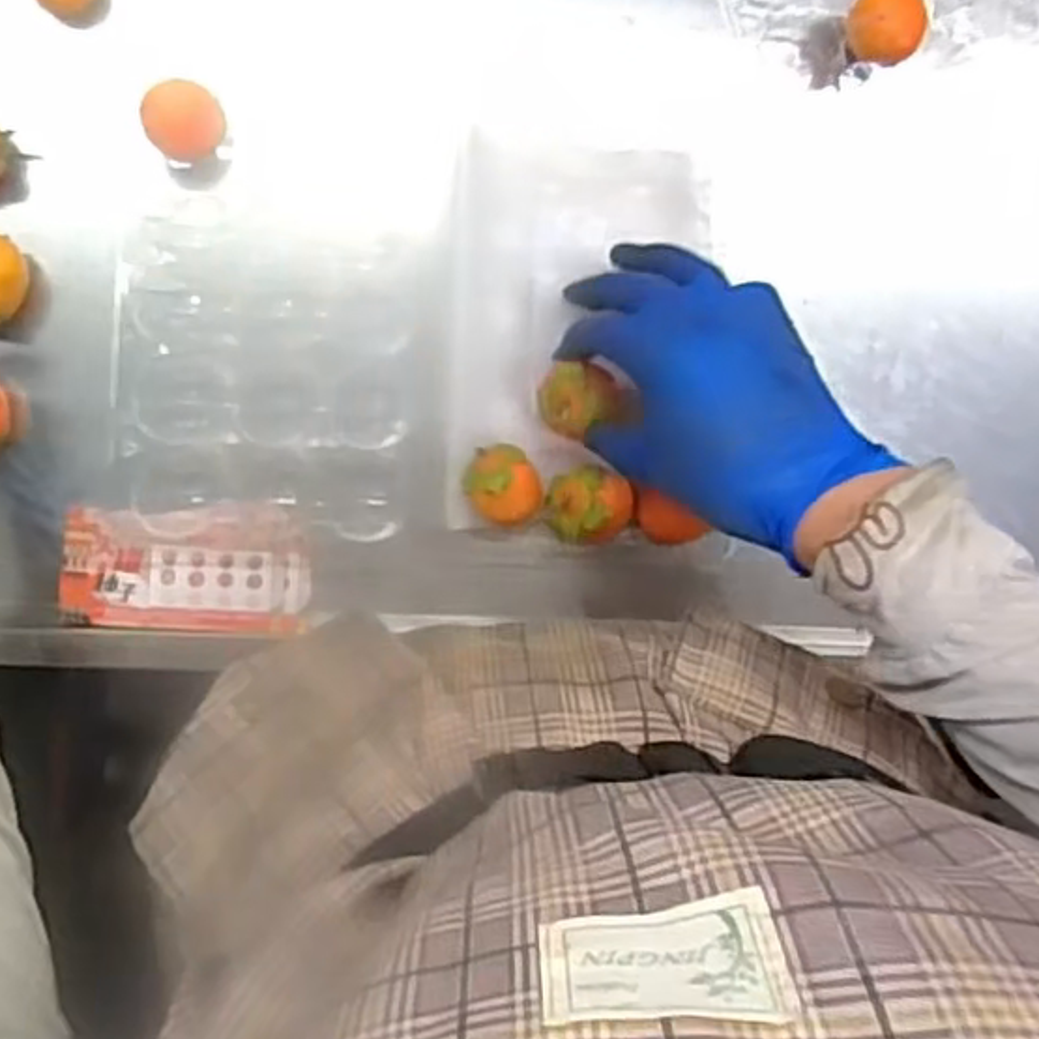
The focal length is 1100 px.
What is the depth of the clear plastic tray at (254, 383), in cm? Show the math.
Endpoints: (312, 203), (312, 528)
Actual size ≈ 15.8 cm
Apparent size = 528 - 203 = 325 px
Depth = focal length * actual size / apparent size = 1100 * 15.8 / 325 = 53.5 cm
